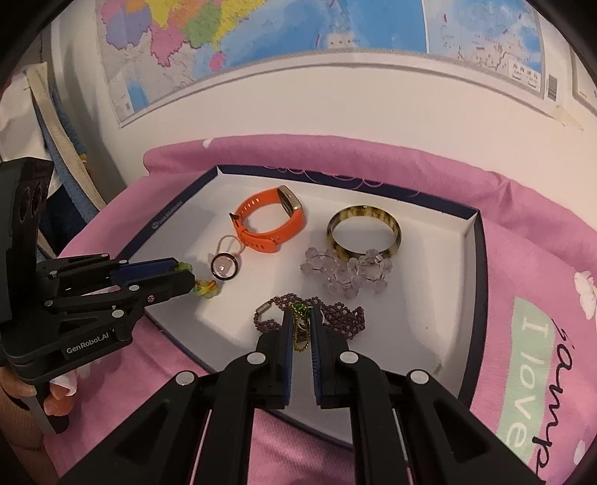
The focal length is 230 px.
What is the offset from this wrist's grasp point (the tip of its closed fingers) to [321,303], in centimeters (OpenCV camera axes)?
(1.3, -0.7, 2.0)

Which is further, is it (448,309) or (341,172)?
(341,172)

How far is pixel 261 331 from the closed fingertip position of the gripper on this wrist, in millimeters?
33

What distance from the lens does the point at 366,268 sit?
149 mm

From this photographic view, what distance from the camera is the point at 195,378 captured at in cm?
6.3

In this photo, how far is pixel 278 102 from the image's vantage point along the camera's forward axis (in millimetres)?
247

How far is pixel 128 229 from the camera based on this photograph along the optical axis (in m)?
0.27

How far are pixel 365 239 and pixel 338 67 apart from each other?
192mm

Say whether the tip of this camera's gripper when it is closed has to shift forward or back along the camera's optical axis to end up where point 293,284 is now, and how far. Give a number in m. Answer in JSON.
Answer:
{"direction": "forward", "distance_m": 0.035}

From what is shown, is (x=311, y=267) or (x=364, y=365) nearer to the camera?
(x=364, y=365)

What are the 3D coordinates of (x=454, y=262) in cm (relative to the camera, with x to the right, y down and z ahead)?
(12.3, 0.3, 15.2)

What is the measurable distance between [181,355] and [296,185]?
0.618ft

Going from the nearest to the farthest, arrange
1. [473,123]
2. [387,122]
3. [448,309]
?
[448,309] < [473,123] < [387,122]

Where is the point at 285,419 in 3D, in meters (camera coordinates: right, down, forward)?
(-0.007, 0.075, 0.088)

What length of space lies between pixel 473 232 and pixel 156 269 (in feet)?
0.83

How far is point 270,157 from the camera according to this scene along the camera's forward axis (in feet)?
0.95

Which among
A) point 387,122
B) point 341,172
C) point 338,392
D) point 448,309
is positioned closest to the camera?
point 338,392

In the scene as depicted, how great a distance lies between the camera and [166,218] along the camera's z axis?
0.730ft

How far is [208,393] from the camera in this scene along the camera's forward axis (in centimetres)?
6.3

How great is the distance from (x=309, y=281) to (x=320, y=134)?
0.643 ft

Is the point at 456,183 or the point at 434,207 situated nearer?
the point at 434,207

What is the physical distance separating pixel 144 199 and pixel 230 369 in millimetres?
376

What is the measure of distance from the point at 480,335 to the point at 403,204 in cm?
12.7

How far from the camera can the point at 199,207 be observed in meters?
0.25

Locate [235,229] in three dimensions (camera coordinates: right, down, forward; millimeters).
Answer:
(-58, -25, 197)

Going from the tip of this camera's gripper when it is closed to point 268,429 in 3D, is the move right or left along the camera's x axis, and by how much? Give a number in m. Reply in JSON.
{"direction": "left", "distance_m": 0.019}

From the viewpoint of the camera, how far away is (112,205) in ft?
1.15
